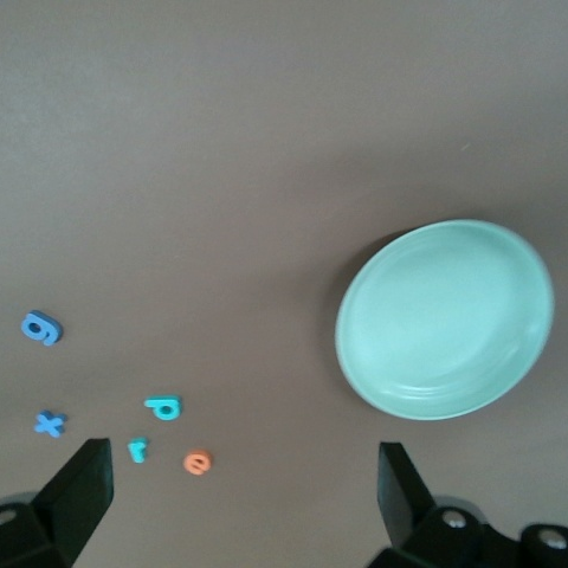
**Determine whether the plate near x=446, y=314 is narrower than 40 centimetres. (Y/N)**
Y

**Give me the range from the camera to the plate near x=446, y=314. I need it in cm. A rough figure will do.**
Somewhere near 43 centimetres.

